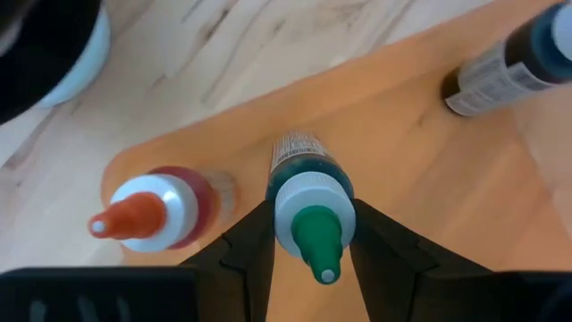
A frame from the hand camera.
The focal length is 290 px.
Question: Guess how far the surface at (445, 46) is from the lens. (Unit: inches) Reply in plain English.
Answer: The camera sees the surface at (445, 46) at a depth of 8.0 in.

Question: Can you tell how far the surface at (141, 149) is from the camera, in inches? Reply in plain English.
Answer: In this image, the depth of the surface at (141, 149) is roughly 7.8 in.

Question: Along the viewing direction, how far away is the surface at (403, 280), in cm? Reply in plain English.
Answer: In camera coordinates, the surface at (403, 280) has a depth of 6.4 cm.

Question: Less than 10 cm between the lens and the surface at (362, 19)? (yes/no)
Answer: No.

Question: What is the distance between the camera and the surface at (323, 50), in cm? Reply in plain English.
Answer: The distance from the camera to the surface at (323, 50) is 20.2 cm.

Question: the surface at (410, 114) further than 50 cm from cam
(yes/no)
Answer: No.

